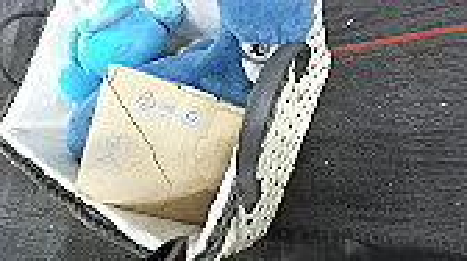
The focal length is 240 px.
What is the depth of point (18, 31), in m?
0.759
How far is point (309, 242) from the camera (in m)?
0.310
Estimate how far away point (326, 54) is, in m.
0.299
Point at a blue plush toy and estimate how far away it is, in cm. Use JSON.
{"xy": [262, 23], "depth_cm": 17.5}
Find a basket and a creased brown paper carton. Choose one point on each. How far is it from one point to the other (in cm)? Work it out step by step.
Basket: at (282, 123), depth ~ 22.4 cm
Creased brown paper carton: at (162, 140), depth ~ 23.1 cm
Difference across the image ~ 11.3 cm
Depth difference = 23.1 - 22.4 = 0.7 cm
Straight-line distance = sqrt(difference across the image**2 + depth difference**2) = sqrt(11.3**2 + 0.7**2) = 11.3 cm
